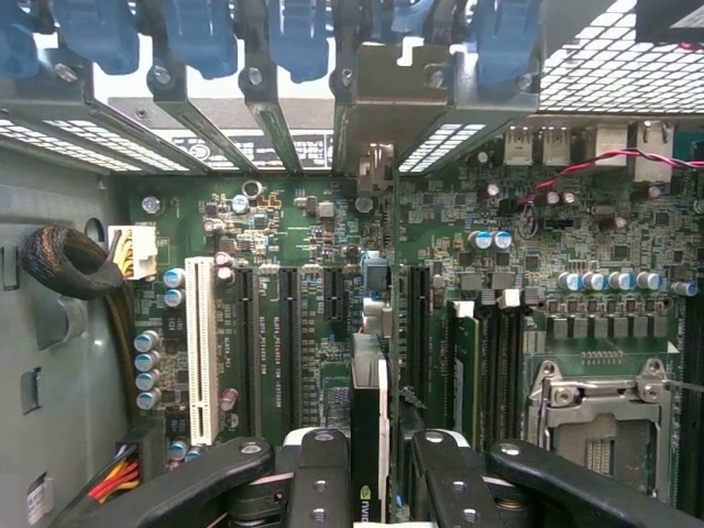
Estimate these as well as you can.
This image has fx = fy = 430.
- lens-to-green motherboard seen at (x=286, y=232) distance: 20.6 centimetres.
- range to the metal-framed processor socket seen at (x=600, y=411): 21.5 centimetres.
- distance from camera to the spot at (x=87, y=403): 17.8 centimetres.
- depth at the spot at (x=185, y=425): 20.6 centimetres.
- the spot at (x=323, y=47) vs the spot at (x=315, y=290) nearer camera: The spot at (x=323, y=47).
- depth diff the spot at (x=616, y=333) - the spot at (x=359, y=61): 11.9 centimetres.
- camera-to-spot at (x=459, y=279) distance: 21.2 centimetres.
